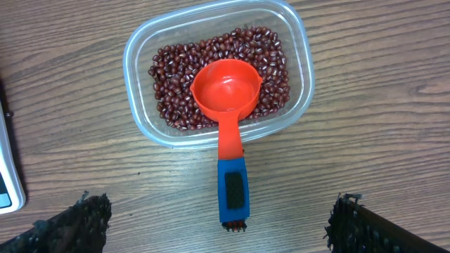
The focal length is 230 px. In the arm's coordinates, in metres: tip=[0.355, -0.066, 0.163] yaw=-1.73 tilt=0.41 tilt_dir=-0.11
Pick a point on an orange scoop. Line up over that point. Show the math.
Orange scoop: pixel (226, 86)
Where the gripper would land: (226, 169)
Gap right in the picture ≈ -0.001 m
Gap up in the picture ≈ 0.072 m
Picture right, in the arm's axes = (cos(yaw), sin(yaw)) = (cos(-1.73), sin(-1.73)) = (-0.159, -0.987)
Picture up, in the arm's axes = (-sin(yaw), cos(yaw)) = (0.987, -0.159)
Move = gap right × picture right + gap up × picture up = -0.001 × (-0.159, -0.987) + 0.072 × (0.987, -0.159) = (0.071, -0.010) m
Goal = tip + move = (0.355, -0.066) + (0.071, -0.010) = (0.426, -0.076) m
Distance to move = √(0.071² + (-0.010)²) = 0.072 m
Already lined up (within 0.02 m)? 0.072 ≥ 0.02, so no
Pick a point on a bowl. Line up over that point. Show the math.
Bowl: pixel (200, 22)
Where the gripper would land: (226, 169)
Gap right in the picture ≈ -0.023 m
Gap up in the picture ≈ 0.125 m
Picture right, in the arm's axes = (cos(yaw), sin(yaw)) = (cos(-1.73), sin(-1.73)) = (-0.159, -0.987)
Picture up, in the arm's axes = (-sin(yaw), cos(yaw)) = (0.987, -0.159)
Move = gap right × picture right + gap up × picture up = -0.023 × (-0.159, -0.987) + 0.125 × (0.987, -0.159) = (0.127, 0.003) m
Goal = tip + move = (0.355, -0.066) + (0.127, 0.003) = (0.482, -0.063) m
Distance to move = √(0.127² + 0.003²) = 0.127 m
Already lined up (within 0.02 m)? 0.127 ≥ 0.02, so no
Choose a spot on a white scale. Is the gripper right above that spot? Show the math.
White scale: pixel (13, 190)
Where the gripper would land: (226, 169)
Gap right in the picture ≈ -0.248 m
Gap up in the picture ≈ -0.045 m
Picture right, in the arm's axes = (cos(yaw), sin(yaw)) = (cos(-1.73), sin(-1.73)) = (-0.159, -0.987)
Picture up, in the arm's axes = (-sin(yaw), cos(yaw)) = (0.987, -0.159)
Move = gap right × picture right + gap up × picture up = -0.248 × (-0.159, -0.987) + (-0.045) × (0.987, -0.159) = (-0.005, 0.252) m
Goal = tip + move = (0.355, -0.066) + (-0.005, 0.252) = (0.350, 0.186) m
Distance to move = √((-0.005)² + 0.252²) = 0.252 m
Lined up (within 0.02 m)? 0.252 ≥ 0.02, so no
